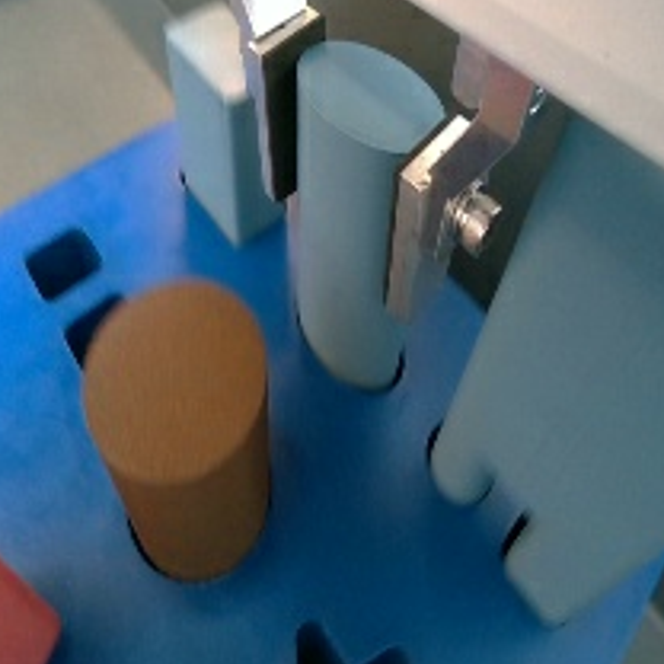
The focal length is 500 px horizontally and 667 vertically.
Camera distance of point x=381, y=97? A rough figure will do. 5 inches
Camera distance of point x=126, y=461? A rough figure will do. 4 inches
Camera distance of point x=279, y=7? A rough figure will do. 5 inches
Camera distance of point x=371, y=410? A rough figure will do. 7 inches
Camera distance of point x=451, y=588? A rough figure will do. 6 inches
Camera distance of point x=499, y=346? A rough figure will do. 4 inches
